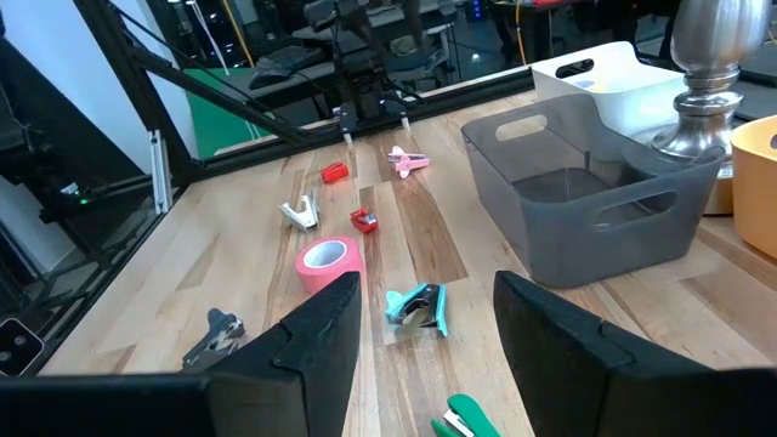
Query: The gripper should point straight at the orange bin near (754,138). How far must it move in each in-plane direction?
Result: 9.5 inches right / 0.5 inches up
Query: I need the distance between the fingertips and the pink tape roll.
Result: 11.3 inches
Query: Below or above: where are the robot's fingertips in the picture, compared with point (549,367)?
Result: above
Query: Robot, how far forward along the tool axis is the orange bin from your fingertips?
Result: 7.1 inches
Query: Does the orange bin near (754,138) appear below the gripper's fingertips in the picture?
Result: no
